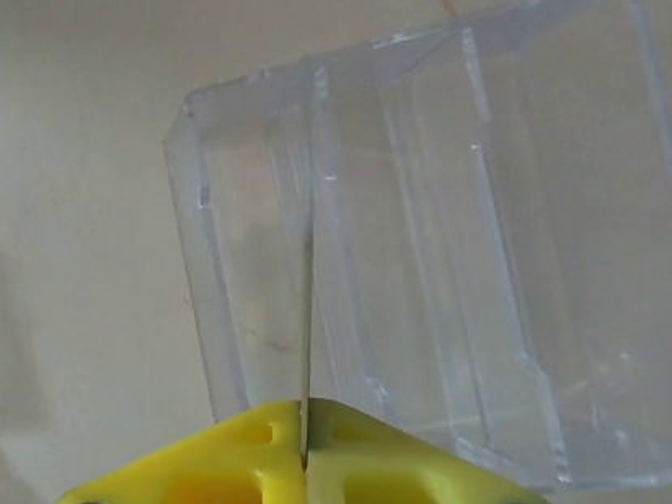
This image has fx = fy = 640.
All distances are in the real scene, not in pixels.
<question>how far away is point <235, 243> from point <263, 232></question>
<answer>0.9 centimeters</answer>
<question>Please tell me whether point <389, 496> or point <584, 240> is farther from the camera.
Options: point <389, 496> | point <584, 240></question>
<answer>point <584, 240></answer>
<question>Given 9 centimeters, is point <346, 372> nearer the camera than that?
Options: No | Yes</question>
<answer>No</answer>
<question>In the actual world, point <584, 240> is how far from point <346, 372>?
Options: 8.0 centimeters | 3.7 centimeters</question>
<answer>8.0 centimeters</answer>
